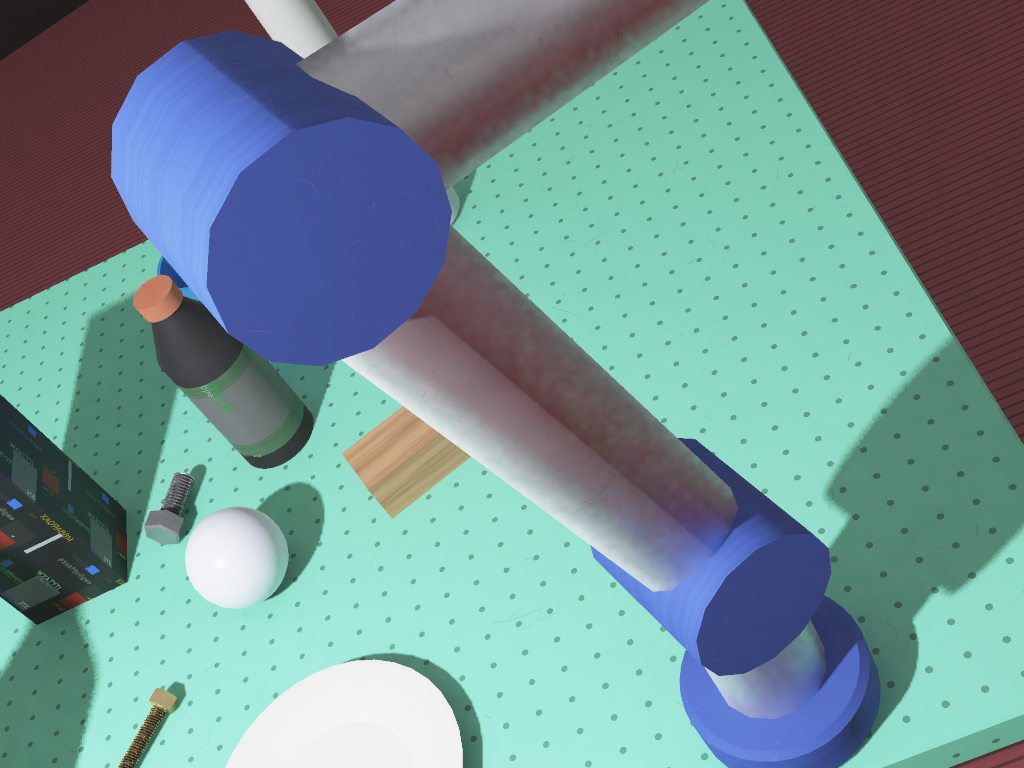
[INFO] the ball located at (236, 557) distance to camera (mm): 857
[INFO] depth gap the bottle located at (224, 377) vs point (784, 504) (mm): 129
[INFO] estimated depth of the bolt located at (170, 512) (mm): 961
